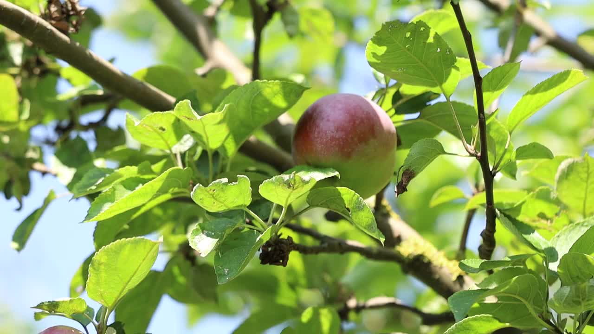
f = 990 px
the apple at (x=347, y=141) z-depth	641 mm
the leaf stem at (x=459, y=128) observed depth	605 mm
the leaf with holes at (x=410, y=54) range from camera	613 mm
the point at (x=184, y=286) depth	807 mm
the point at (x=361, y=174) camera range	648 mm
the green leaf at (x=139, y=193) range from camera	609 mm
